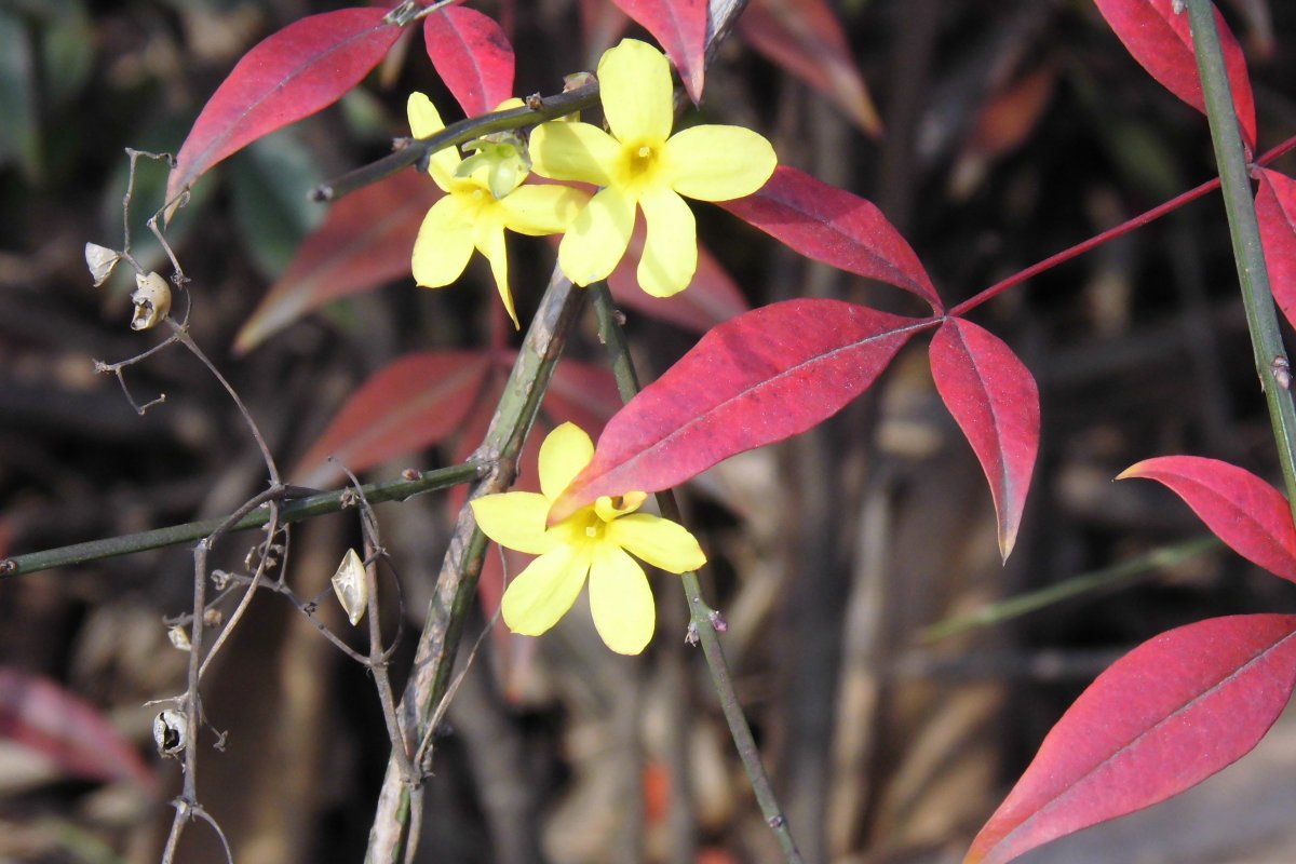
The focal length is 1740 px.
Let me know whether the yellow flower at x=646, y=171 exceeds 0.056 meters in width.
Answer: No.
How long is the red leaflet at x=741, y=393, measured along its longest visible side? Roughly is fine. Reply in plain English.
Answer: Based on the photo, the length of the red leaflet at x=741, y=393 is estimated at 0.04 meters.
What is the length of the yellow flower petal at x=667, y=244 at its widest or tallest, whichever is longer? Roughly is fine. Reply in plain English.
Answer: The longest visible dimension of the yellow flower petal at x=667, y=244 is 0.01 meters.
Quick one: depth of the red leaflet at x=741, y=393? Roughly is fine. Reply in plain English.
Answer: The z-distance from the camera to the red leaflet at x=741, y=393 is 0.18 meters.
